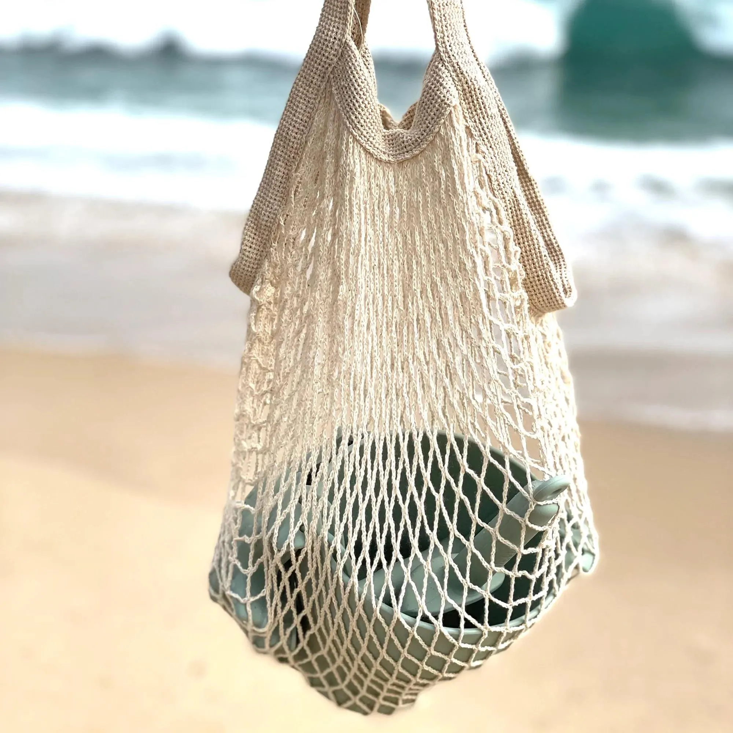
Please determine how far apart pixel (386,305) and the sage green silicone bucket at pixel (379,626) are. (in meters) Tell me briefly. Looks like 0.156 m.
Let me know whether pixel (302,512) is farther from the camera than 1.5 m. No.
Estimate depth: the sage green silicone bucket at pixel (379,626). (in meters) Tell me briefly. It's about 0.647 m away.
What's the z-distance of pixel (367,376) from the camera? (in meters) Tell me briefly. The depth is 0.653 m.
